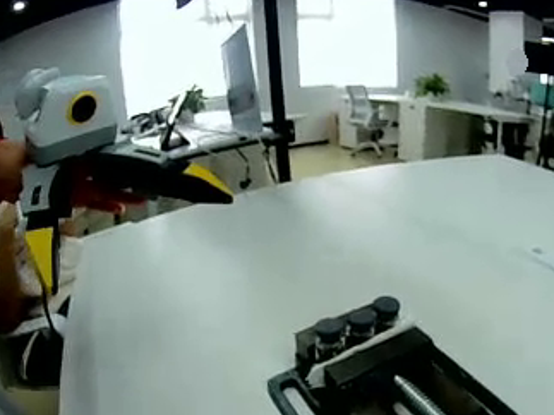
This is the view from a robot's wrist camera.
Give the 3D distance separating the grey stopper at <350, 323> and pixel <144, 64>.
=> Around 14.4 ft
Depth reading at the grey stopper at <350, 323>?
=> Around 0.8 ft
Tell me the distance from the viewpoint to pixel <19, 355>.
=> Around 2.6 ft
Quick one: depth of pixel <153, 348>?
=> Around 1.0 ft
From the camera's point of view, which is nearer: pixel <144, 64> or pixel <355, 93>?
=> Pixel <144, 64>
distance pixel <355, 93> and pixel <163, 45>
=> Around 8.0 ft
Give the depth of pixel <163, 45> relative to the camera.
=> Around 12.9 ft
